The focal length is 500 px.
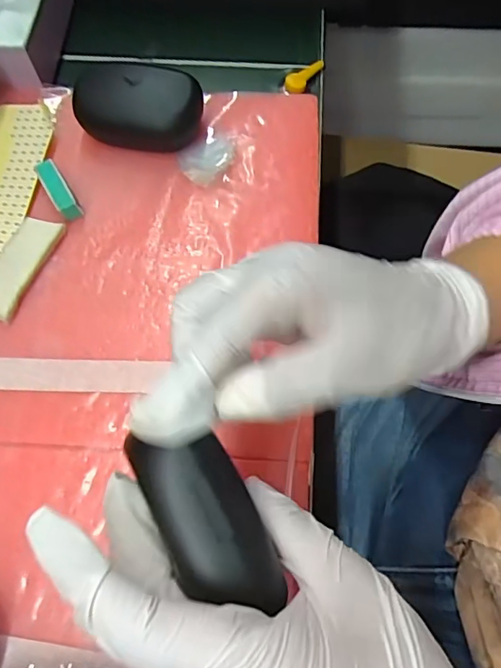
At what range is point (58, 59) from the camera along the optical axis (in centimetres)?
39.6

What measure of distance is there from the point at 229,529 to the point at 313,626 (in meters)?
0.038

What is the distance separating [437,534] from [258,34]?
42.0 centimetres

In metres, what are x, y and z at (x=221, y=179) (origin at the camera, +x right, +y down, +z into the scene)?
(-0.020, -0.104, 0.338)

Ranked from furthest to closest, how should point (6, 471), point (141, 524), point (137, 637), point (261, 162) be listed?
point (261, 162) > point (6, 471) > point (141, 524) > point (137, 637)

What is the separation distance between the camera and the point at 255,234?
0.326 meters

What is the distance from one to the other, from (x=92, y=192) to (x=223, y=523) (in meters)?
0.253

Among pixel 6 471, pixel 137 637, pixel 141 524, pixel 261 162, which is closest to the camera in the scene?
pixel 137 637

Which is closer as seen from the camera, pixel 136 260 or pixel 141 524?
pixel 141 524

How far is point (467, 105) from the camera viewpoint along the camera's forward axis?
92.3 cm

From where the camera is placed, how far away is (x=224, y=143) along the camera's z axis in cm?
35.0

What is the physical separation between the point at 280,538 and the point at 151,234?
0.212 metres

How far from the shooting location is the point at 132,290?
0.313 m

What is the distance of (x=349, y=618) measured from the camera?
159 millimetres

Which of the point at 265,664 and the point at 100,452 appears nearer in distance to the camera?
the point at 265,664

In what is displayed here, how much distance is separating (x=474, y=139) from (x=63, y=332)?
98.0cm

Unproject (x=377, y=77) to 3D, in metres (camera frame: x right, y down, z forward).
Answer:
(0.216, -0.435, 0.847)

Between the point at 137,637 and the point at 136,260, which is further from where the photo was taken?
the point at 136,260

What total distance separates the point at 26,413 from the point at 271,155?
0.231 meters

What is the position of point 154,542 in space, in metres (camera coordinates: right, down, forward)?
(-0.033, 0.072, 0.171)

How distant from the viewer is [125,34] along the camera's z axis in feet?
1.447

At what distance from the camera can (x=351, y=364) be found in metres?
0.176

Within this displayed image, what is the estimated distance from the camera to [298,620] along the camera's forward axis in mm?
153
